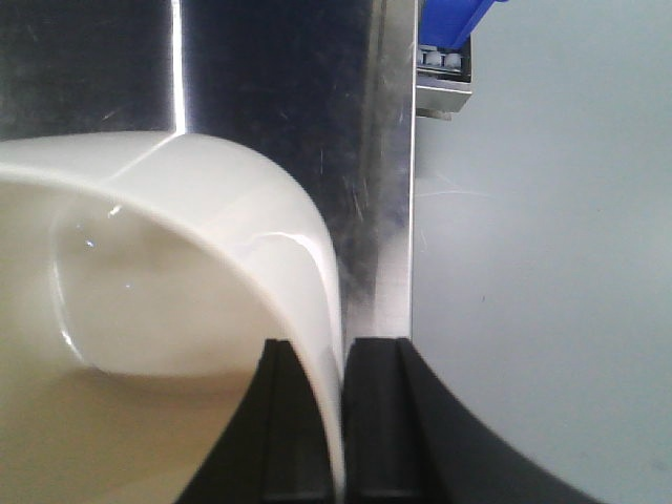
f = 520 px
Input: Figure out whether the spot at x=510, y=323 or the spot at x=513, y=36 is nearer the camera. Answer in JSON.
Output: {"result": "spot at x=510, y=323"}
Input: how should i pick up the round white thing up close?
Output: grip it gently by the rim
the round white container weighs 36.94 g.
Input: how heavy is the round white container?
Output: it weighs 36.94 g.
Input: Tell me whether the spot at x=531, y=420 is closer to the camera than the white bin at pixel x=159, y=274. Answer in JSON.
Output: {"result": false}
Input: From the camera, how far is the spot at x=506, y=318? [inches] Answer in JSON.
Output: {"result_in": 37.7}
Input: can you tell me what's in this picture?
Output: a white, round, open container is right up close to the camera beside a black gripper, with a shiny dark surface behind it, a smooth grey area to the right and a bit of something blue and metallic at the top.
